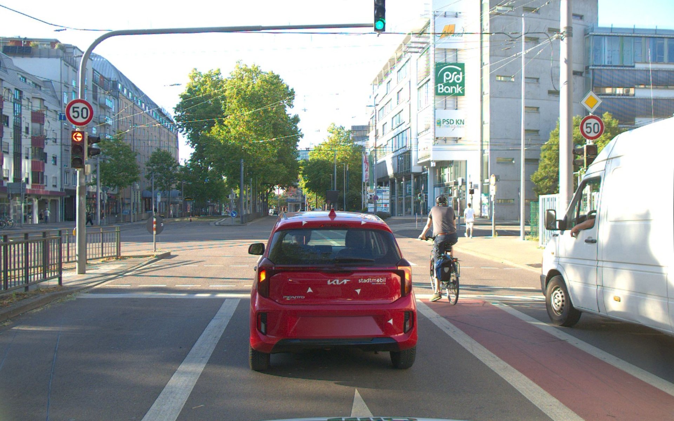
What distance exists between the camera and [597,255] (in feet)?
22.9

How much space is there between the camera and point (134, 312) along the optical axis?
834 centimetres

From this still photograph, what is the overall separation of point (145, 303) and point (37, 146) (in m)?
67.6

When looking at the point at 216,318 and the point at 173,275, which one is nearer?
the point at 216,318

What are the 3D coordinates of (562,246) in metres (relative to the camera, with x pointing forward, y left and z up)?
(7.94, -3.09, -0.53)

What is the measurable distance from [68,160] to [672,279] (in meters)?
84.9

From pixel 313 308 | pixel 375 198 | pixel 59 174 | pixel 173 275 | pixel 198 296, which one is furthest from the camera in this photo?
pixel 59 174

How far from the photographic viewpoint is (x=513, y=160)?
6263 cm

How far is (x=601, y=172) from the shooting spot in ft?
23.4

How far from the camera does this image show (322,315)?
503cm

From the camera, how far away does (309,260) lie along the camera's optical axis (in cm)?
513

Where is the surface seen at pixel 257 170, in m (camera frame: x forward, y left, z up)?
(63.95, 9.63, 3.96)

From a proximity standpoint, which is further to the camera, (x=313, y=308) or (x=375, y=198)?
(x=375, y=198)

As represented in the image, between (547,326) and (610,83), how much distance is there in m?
65.6

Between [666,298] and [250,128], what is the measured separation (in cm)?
5788

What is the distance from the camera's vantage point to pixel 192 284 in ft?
37.4

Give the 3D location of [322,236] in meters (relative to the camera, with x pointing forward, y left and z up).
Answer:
(5.17, 0.18, -0.26)

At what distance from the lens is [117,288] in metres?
10.8

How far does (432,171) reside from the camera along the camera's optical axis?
75.8m

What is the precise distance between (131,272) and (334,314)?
9860 millimetres

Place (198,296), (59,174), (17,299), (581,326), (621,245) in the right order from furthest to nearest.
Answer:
(59,174) → (198,296) → (17,299) → (581,326) → (621,245)

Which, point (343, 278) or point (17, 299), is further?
point (17, 299)

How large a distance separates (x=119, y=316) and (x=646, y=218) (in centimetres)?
683
